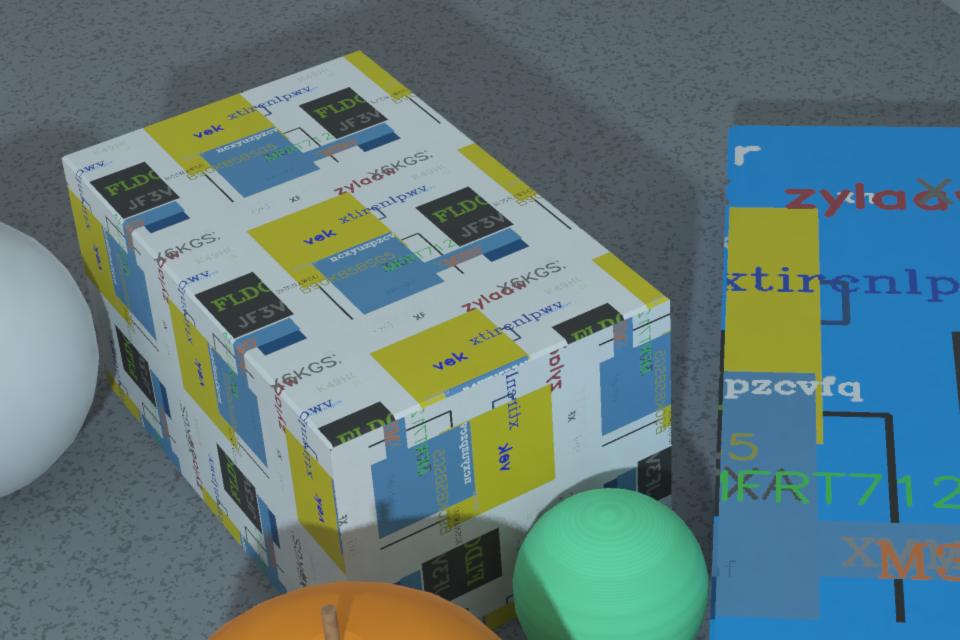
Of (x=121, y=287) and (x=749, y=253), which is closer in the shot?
(x=121, y=287)

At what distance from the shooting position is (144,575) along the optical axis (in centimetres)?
48.3

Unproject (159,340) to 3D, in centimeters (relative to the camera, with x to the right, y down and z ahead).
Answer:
(-7.1, 0.5, 48.4)

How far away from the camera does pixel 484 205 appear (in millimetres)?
471

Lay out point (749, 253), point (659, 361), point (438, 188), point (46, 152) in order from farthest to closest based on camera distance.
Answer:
point (46, 152) → point (749, 253) → point (438, 188) → point (659, 361)

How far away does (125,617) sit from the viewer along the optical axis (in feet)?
1.552

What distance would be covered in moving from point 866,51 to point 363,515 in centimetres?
28.7

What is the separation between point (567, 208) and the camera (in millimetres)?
589

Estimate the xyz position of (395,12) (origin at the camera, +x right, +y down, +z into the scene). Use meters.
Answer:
(-0.026, -0.096, 0.683)

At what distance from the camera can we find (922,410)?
0.478 metres

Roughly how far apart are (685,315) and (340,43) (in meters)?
0.175

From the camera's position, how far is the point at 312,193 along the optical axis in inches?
18.86

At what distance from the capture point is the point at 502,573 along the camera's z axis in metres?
0.455

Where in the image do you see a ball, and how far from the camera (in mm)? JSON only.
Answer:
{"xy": [610, 571], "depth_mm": 424}

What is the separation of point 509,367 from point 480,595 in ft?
0.185

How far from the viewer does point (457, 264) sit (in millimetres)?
454

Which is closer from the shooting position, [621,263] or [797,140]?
[621,263]

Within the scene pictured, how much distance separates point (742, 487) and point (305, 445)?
0.098m
